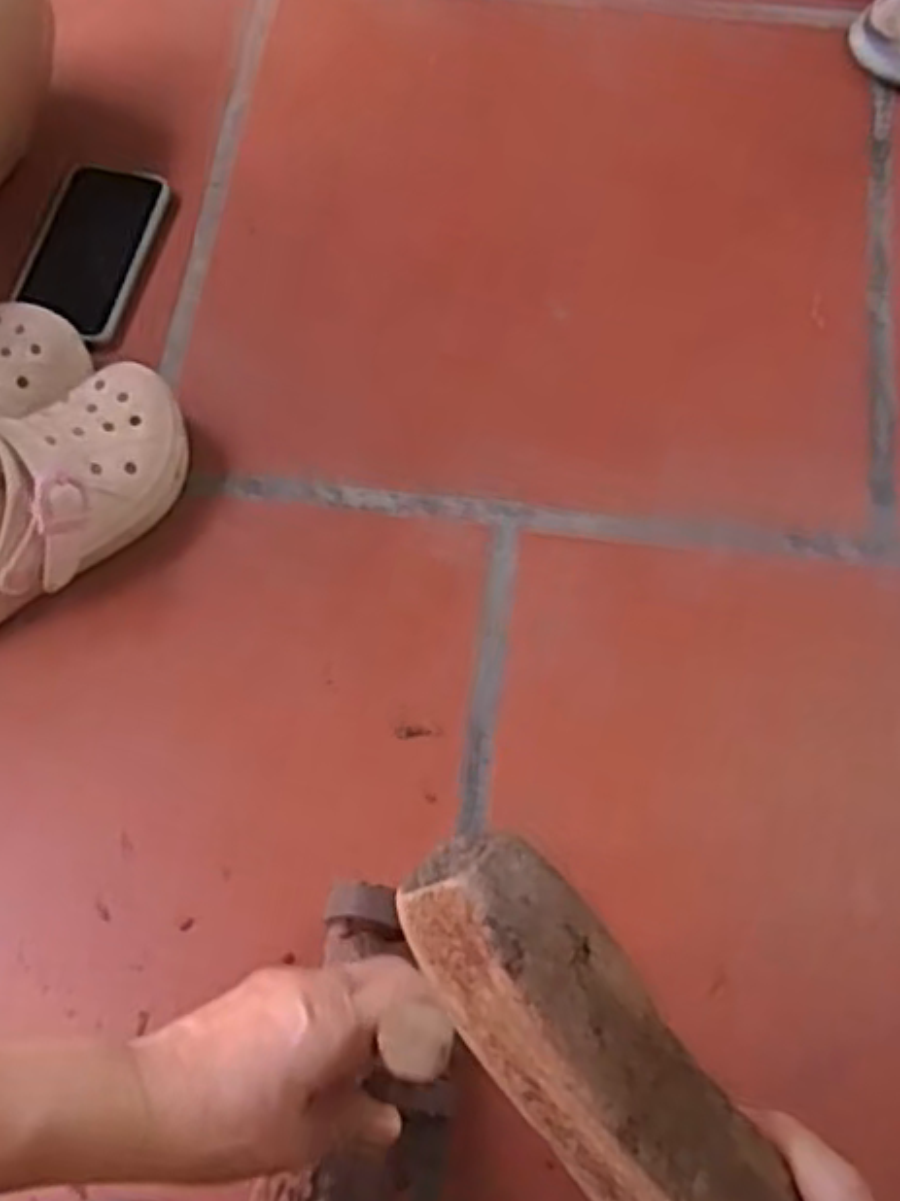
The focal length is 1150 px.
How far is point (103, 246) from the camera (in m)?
0.859
